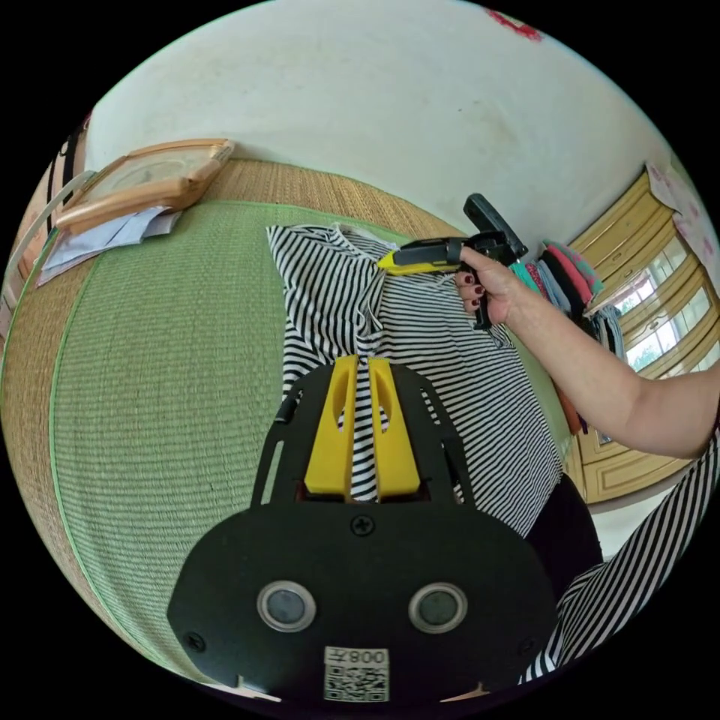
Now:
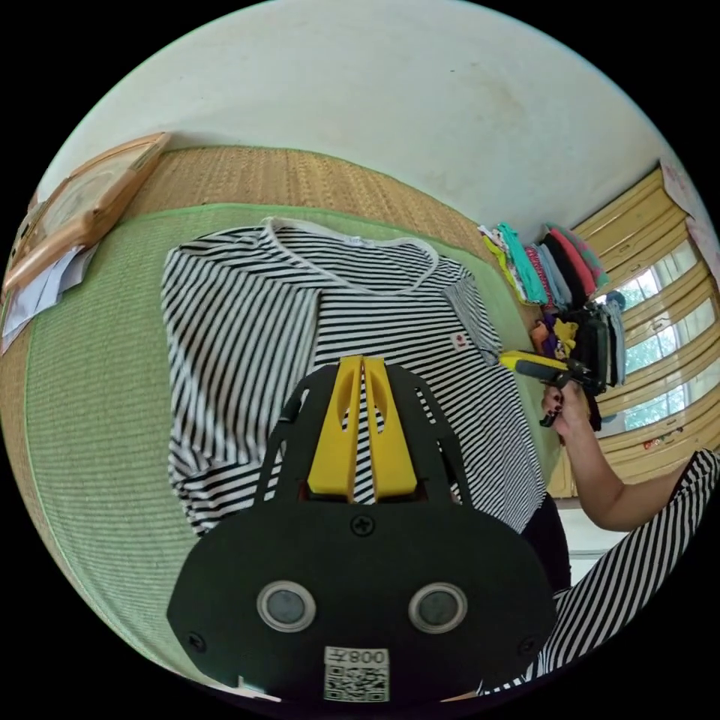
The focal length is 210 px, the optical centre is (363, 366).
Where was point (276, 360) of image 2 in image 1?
[351, 310]
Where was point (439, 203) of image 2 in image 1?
[449, 226]
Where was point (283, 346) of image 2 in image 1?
[356, 303]
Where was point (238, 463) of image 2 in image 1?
hidden
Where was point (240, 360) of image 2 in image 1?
[326, 306]
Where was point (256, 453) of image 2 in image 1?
hidden
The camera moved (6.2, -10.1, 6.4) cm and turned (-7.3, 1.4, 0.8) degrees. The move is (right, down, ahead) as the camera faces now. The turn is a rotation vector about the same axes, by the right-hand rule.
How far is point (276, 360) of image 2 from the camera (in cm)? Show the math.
Same point in image 1: (351, 310)
Lens distortion: small
Without the rotation = (351, 310) rotated by (7.3, -1.4, -0.8) degrees = (344, 280)
Shift in y = 280 − 360 = -80 px
Pixels from centre = 280 − 366 = -86 px
Depth = (focal length × move down − pixels from centre × move ahead) ÷ shift = (210 × (-10.1) − (-86) × 6.4) ÷ (-80) = (-2121 − (-550.4)) ÷ (-80) = -1570.6 ÷ (-80) = 19.6 cm
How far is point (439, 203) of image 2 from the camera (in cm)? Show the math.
Same point in image 1: (449, 226)
Lens distortion: too large to triangulate
Estimated depth ≈ 57.9 cm
